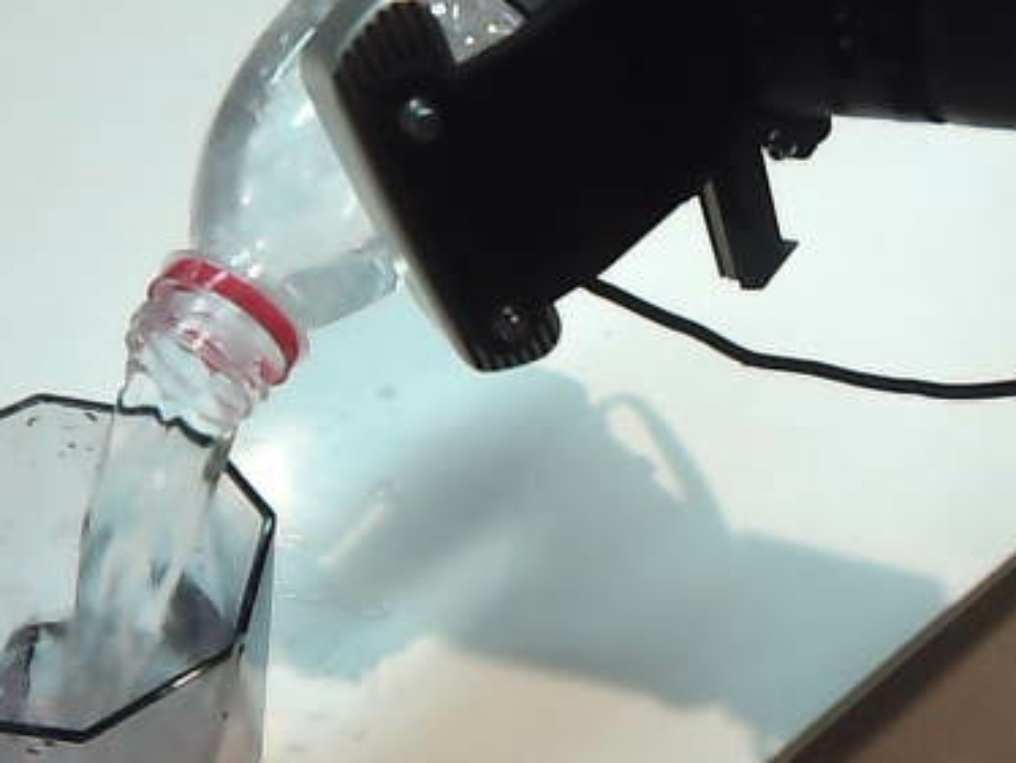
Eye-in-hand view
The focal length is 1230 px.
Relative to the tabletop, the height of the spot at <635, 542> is 0.0 in.
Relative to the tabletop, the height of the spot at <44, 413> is 3.9 in.
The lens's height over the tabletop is 12.5 in.
